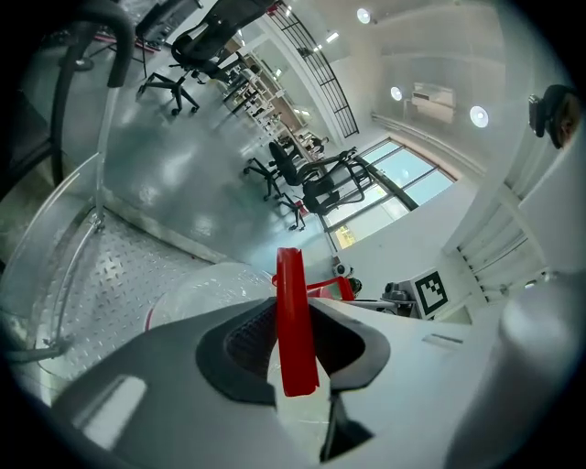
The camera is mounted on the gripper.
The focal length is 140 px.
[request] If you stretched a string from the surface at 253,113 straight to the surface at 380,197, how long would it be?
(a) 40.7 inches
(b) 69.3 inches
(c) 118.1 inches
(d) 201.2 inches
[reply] d
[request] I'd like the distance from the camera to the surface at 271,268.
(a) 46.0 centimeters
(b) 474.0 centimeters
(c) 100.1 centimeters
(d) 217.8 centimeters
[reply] c
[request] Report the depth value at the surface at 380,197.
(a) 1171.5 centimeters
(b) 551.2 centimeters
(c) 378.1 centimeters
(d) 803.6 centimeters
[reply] c
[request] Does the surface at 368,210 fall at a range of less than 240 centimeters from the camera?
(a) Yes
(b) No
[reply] b
